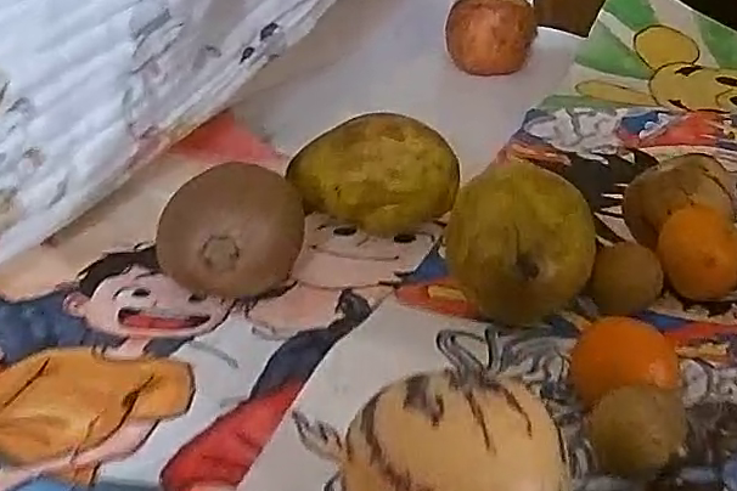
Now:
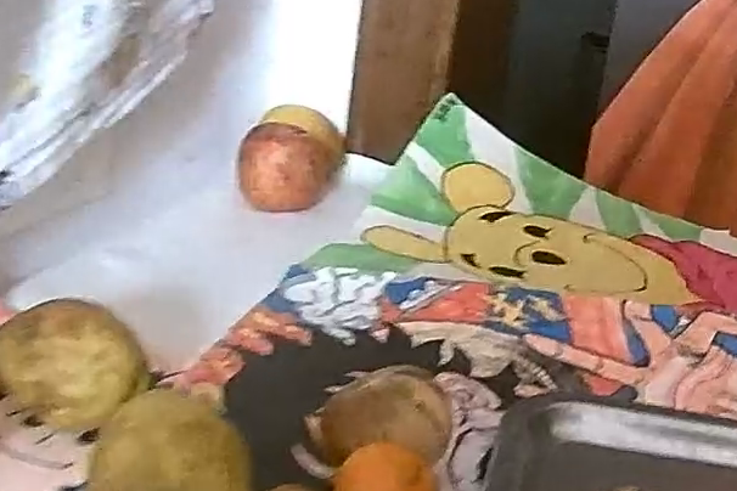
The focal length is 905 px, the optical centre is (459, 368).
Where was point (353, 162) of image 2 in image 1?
[543, 33]
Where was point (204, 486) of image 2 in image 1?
[573, 229]
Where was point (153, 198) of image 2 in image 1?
[376, 67]
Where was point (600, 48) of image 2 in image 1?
out of view
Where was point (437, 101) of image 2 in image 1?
out of view
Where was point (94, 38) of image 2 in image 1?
out of view
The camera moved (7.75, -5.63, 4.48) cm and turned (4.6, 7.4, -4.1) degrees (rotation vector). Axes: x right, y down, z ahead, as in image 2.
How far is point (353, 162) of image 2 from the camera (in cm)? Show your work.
Same point in image 1: (543, 33)
Lens distortion: too large to triangulate
Depth by eye ≈ 69.1 cm
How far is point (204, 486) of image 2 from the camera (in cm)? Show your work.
Same point in image 1: (573, 229)
Lens distortion: too large to triangulate
Depth by eye ≈ 26.1 cm
